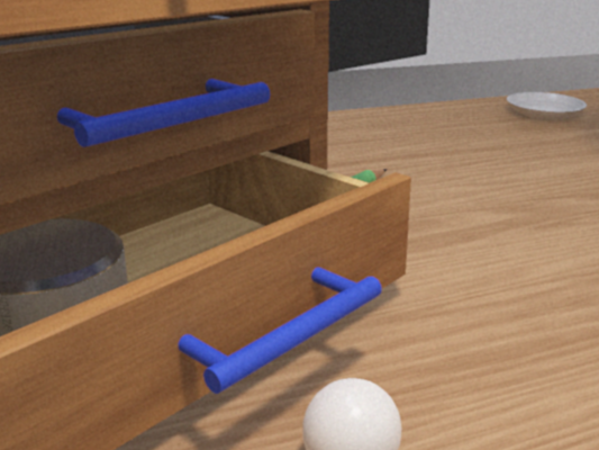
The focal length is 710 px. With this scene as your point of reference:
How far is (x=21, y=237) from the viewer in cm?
41.3

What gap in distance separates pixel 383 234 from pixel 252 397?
118 mm

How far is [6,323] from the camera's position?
37.2cm

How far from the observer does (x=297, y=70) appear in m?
0.435

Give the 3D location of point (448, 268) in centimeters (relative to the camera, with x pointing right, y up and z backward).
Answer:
(10.4, -3.0, -49.3)

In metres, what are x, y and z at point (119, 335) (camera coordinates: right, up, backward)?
(-0.071, -0.044, -0.293)

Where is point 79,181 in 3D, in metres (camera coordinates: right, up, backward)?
(-0.105, 0.021, -0.349)

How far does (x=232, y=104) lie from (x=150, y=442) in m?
0.165

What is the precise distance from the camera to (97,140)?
309 mm

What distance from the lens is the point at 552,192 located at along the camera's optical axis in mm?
621

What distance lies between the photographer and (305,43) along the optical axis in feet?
1.420

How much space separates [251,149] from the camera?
0.442m

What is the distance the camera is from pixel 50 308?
371mm

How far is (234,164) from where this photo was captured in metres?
0.514
